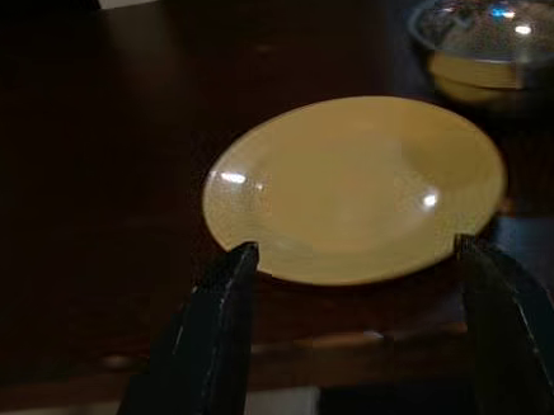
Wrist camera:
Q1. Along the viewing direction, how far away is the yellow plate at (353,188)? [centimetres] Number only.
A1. 37.4

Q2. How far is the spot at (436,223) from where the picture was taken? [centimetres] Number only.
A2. 32.2

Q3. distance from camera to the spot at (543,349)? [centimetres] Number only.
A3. 7.1

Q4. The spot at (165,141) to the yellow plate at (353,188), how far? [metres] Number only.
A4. 0.192

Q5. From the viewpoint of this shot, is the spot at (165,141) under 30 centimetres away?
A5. No

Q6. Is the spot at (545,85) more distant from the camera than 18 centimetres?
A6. Yes

